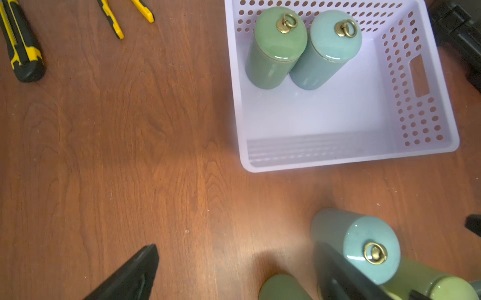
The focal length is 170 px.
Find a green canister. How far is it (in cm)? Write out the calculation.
Position in the image: (278, 46)
Opposite edges: (252, 42), (300, 54)
Apparent size = sqrt((300 - 252)^2 + (54 - 42)^2) = 49 px
Real size: about 7.2 cm
Distance from the camera = focal length * real size / apparent size = 170 * 7.2 / 49 = 25.0 cm
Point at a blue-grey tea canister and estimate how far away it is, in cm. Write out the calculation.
Position in the image: (334, 41)
Opposite edges: (307, 43), (347, 61)
Apparent size = sqrt((347 - 307)^2 + (61 - 43)^2) = 44 px
Real size: about 6.4 cm
Distance from the camera = focal length * real size / apparent size = 170 * 6.4 / 44 = 24.7 cm
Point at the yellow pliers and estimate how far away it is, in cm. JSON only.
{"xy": [109, 15], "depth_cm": 29.1}
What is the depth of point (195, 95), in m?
0.304
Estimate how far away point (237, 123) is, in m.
0.222
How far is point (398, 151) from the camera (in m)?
0.328
